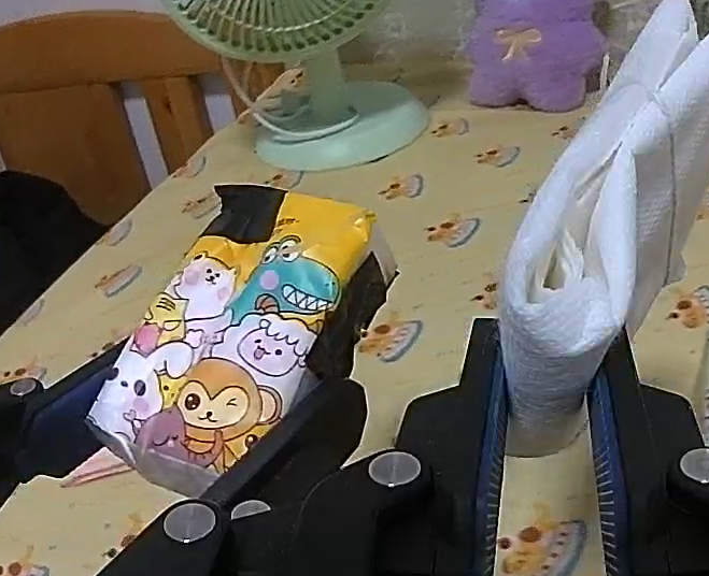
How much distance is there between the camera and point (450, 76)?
0.71 metres

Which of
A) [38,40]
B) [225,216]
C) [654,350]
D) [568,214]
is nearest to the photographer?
[568,214]

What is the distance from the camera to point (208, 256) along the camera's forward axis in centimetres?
16.1

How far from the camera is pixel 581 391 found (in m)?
0.10

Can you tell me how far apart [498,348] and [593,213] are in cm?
2.8

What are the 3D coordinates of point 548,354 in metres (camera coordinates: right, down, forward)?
(0.028, 0.010, 0.093)

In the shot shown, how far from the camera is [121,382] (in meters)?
0.15

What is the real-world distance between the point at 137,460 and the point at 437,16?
0.67m

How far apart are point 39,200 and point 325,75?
535mm

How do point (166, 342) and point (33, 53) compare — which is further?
point (33, 53)

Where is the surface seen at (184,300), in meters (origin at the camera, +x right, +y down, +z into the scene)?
(-0.041, 0.004, 0.155)

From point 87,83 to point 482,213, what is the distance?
0.74 meters

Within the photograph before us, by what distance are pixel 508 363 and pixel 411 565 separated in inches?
1.59

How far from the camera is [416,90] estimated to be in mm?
694

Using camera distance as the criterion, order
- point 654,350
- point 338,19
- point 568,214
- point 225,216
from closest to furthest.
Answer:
point 568,214 → point 225,216 → point 654,350 → point 338,19

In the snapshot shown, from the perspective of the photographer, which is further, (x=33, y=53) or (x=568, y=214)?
(x=33, y=53)

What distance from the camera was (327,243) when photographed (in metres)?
0.15

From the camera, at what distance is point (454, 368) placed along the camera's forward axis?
359mm

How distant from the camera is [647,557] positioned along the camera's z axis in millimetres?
67

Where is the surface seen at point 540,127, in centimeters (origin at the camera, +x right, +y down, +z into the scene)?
(16.8, -14.7, 57.5)

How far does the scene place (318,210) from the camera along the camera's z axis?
156 millimetres

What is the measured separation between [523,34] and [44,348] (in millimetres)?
491

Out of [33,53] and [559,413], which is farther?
[33,53]
